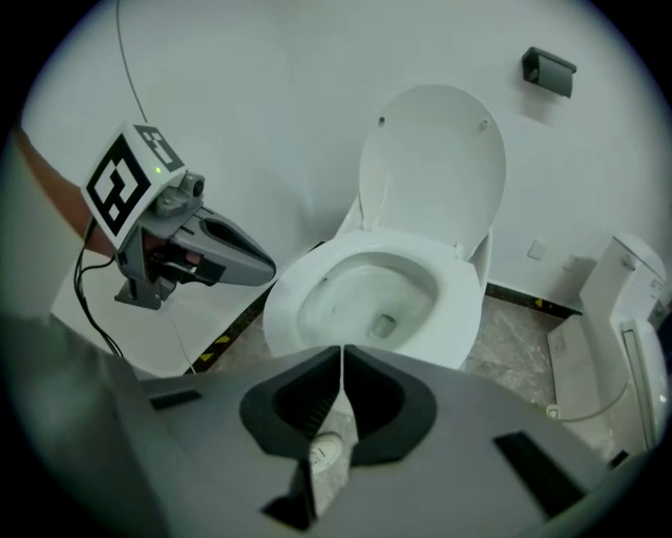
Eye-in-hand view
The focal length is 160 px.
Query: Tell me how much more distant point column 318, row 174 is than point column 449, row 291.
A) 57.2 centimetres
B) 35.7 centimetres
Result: A
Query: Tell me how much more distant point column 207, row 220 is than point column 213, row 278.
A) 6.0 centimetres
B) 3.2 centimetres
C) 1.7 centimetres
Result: B
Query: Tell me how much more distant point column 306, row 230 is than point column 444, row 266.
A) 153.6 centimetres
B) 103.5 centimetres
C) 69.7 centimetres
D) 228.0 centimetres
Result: C
